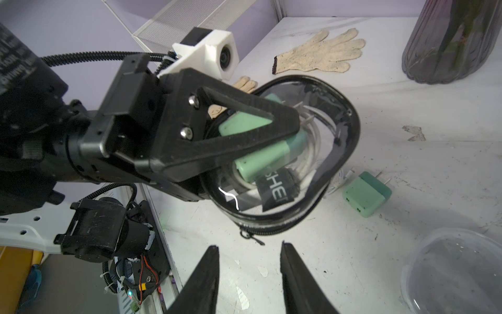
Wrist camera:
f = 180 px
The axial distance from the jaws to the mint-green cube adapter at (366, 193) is 13.0cm.
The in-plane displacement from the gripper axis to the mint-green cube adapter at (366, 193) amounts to 16.0cm right and 6.4cm down.
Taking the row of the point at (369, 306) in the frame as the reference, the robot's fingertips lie above it.
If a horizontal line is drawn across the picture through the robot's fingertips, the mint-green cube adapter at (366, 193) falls above it.
